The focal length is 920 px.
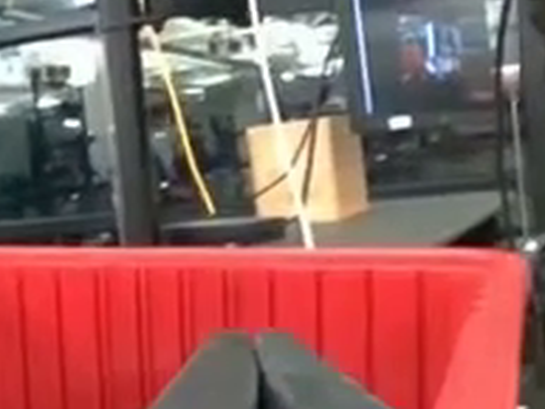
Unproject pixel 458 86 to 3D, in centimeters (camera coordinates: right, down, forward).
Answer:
(27.4, -17.8, 141.4)

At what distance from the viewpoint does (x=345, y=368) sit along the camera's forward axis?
613 mm

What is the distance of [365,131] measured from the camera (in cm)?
102.5

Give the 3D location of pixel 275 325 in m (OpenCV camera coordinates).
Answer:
(0.000, 0.082, 0.625)

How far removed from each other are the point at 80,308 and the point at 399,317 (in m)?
0.232

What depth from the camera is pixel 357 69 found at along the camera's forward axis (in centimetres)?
101.0

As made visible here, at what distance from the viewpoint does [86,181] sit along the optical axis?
4006 millimetres

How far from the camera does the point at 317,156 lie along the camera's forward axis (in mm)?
1504

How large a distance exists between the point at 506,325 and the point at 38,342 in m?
0.417

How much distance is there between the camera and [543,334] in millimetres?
744

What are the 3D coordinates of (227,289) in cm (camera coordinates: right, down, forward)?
(-3.3, 5.9, 63.4)

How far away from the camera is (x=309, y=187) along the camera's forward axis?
1.497 metres

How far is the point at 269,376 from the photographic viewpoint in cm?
9.0

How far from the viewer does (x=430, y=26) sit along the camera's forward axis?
1.280 meters
